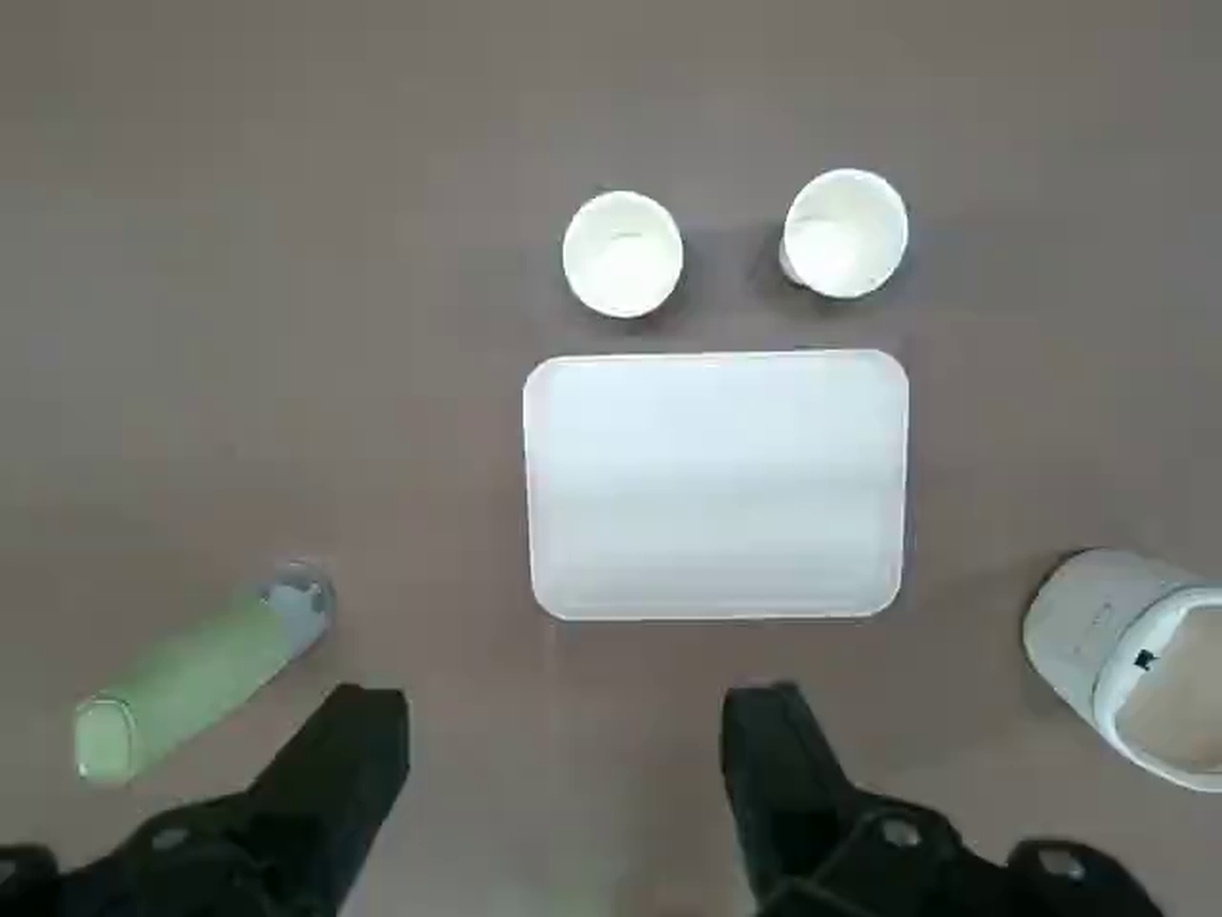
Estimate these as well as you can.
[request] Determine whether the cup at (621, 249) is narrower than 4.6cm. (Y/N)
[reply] N
